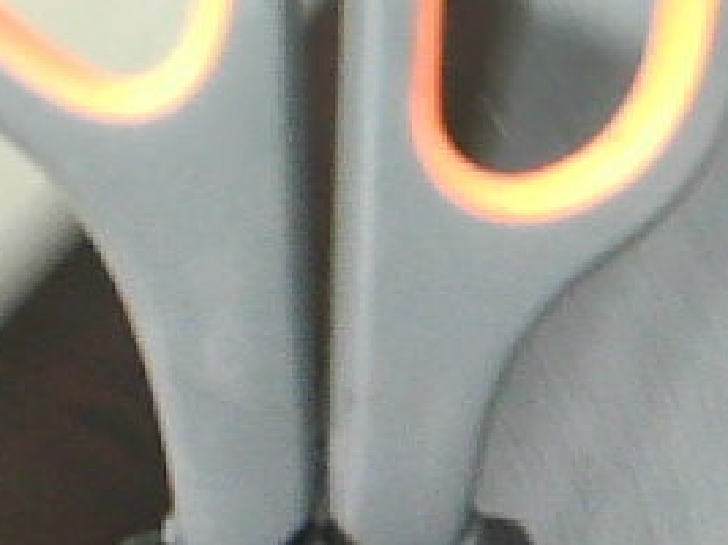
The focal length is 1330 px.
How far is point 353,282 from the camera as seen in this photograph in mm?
92

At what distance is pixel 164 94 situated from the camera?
0.086 metres

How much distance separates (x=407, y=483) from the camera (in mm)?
97

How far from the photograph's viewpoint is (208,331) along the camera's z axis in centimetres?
9.1

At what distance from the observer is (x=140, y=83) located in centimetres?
8.6

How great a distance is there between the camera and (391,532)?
98 millimetres

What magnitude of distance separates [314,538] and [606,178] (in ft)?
0.116

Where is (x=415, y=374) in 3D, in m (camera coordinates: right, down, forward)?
(0.004, 0.007, 0.094)

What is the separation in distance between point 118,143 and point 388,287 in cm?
2.1

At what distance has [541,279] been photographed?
0.305 feet

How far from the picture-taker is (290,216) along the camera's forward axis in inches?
3.51

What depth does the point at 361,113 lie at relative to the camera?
8.9 cm

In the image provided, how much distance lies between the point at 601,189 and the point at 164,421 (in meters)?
0.035

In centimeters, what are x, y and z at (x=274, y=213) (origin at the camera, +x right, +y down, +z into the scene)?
(-0.6, -0.4, 8.9)

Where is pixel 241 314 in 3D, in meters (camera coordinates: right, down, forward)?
(-0.008, 0.003, 0.091)
